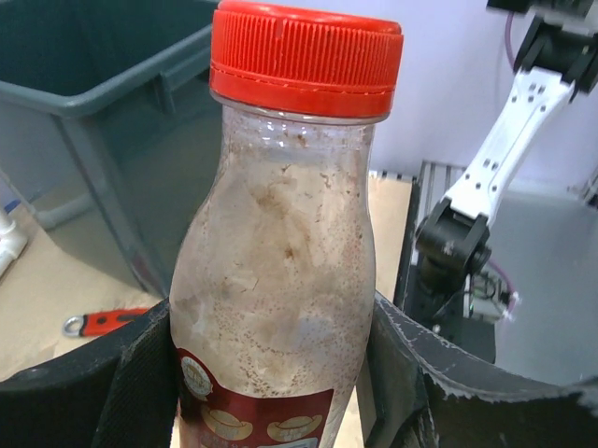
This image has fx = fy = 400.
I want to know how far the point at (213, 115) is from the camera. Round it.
about 0.48m
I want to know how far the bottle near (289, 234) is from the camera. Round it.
about 0.09m
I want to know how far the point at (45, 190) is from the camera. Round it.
about 0.48m
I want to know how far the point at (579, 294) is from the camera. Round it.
about 0.58m
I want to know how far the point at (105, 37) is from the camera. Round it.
about 0.60m
